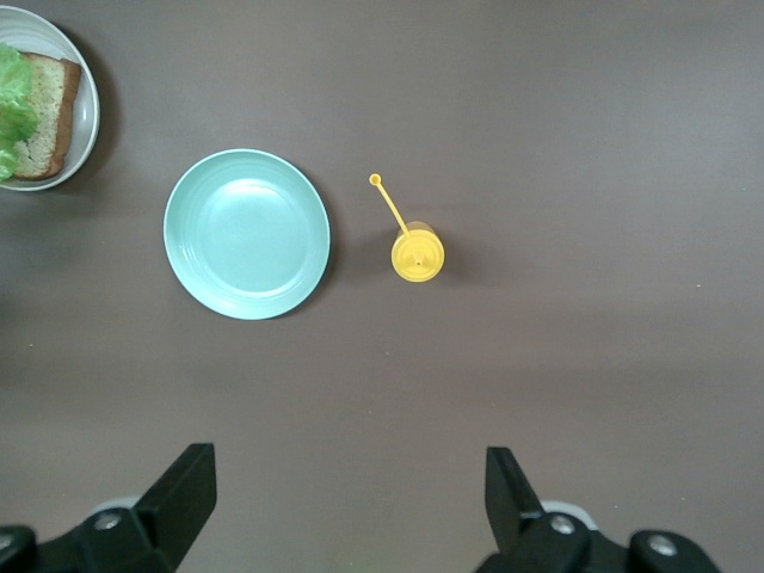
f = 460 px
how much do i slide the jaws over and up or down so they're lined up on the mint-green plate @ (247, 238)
15.2 cm to the left and 7.4 cm up

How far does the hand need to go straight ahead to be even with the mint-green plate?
41.0 cm

